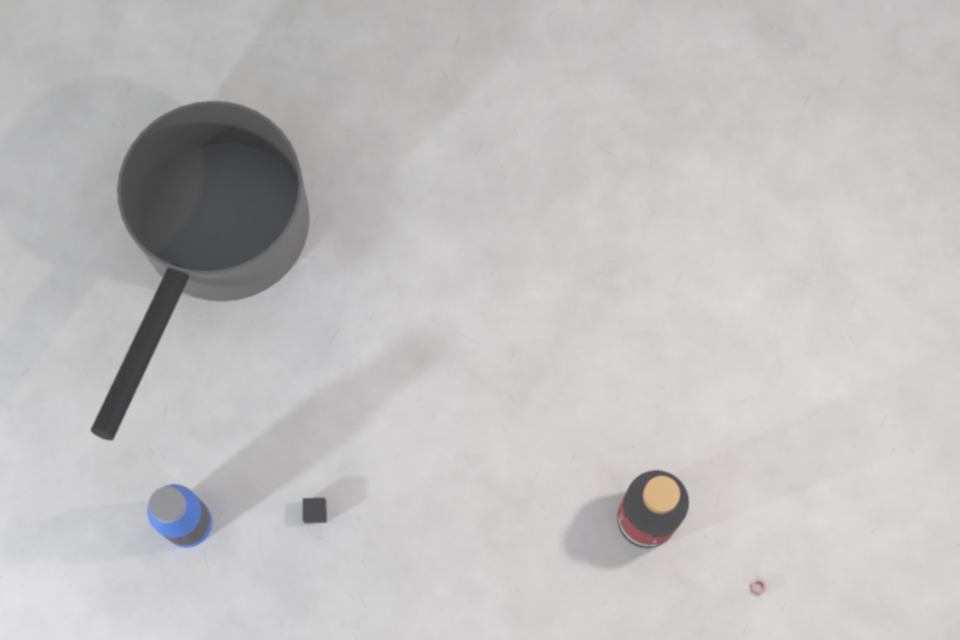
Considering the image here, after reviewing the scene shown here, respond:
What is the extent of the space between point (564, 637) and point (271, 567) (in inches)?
10.85

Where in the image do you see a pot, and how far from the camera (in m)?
(205, 219), 1.599 m

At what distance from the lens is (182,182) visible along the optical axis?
1.609 meters

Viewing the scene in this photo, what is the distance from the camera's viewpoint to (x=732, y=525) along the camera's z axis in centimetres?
152.1

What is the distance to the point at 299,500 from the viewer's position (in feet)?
5.011

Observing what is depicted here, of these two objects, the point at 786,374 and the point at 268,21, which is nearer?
the point at 786,374

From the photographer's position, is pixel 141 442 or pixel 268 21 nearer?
pixel 141 442

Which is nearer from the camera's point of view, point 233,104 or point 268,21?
point 233,104

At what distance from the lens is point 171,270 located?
58.65 inches

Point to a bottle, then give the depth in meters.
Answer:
(652, 509), 1.397 meters

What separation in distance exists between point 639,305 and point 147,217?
48.5 centimetres

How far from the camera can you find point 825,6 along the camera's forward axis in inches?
65.57

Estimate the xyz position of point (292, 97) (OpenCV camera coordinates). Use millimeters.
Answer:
(-187, -222, 1638)

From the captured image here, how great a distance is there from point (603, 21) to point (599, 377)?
370 millimetres

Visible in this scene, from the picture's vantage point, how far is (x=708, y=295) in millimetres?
1582

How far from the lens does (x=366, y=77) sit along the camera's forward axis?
5.395ft

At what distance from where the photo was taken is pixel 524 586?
150.5cm

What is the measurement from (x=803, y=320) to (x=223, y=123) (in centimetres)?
58.7

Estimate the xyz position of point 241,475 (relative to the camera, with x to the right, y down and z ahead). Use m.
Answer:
(-0.222, 0.145, 1.534)
